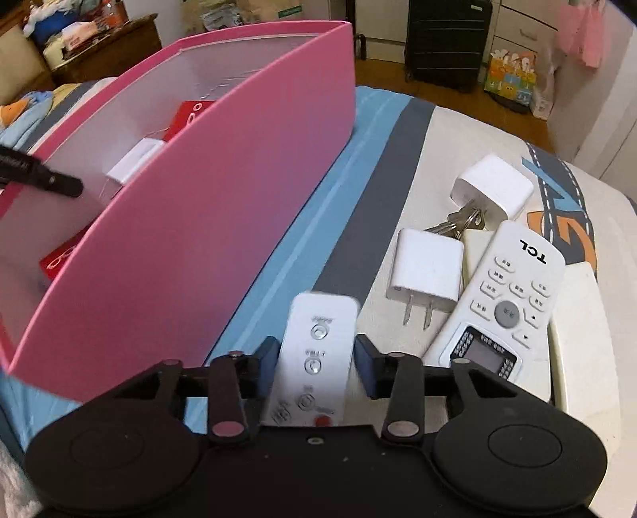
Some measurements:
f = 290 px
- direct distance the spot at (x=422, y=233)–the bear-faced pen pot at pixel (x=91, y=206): no bear-faced pen pot in view
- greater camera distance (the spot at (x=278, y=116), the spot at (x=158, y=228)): the spot at (x=278, y=116)
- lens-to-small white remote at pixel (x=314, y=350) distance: 5.0 inches
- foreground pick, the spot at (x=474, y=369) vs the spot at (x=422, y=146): the spot at (x=474, y=369)
